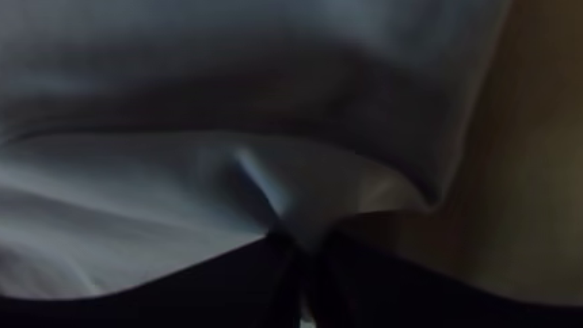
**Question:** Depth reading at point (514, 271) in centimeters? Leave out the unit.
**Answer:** 14.6

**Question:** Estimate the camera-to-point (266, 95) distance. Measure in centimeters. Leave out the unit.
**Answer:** 10.8

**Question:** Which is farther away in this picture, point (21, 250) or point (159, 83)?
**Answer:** point (21, 250)

